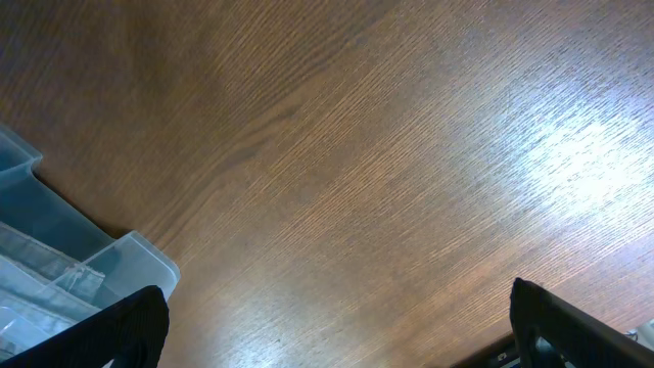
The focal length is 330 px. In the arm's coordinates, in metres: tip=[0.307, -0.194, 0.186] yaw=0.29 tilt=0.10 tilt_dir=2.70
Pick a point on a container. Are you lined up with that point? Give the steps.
Container: at (72, 269)
Going straight down, the gripper lands at: (342, 142)
Offset right in the image: about -0.219 m
Offset up in the image: about -0.096 m
Image right, in the arm's axes = (cos(yaw), sin(yaw)) = (cos(0.29), sin(0.29)) = (0.958, 0.286)
Image up, in the arm's axes = (-sin(yaw), cos(yaw)) = (-0.286, 0.958)
Move = offset right * image right + offset up * image up = -0.219 * (0.958, 0.286) + (-0.096) * (-0.286, 0.958) = (-0.182, -0.155) m
New position = tip + move = (0.307, -0.194) + (-0.182, -0.155) = (0.125, -0.349) m
Length of the move = sqrt((-0.182)^2 + (-0.155)^2) = 0.239 m
Lined up (within 0.02 m)? 0.239 >= 0.02, so no
